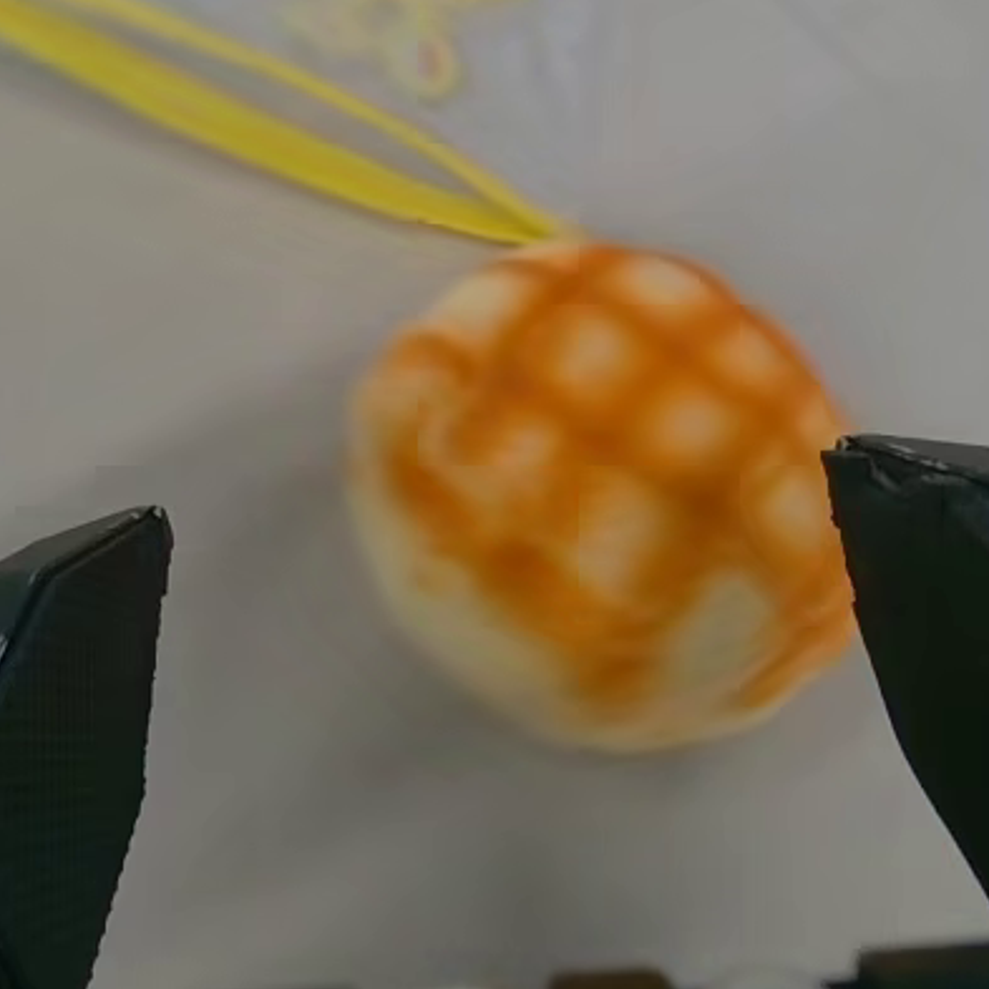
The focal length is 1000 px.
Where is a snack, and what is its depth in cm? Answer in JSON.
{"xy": [605, 491], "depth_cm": 14.1}
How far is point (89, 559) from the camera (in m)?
0.083
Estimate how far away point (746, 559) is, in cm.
14.2
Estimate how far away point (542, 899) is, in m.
0.143
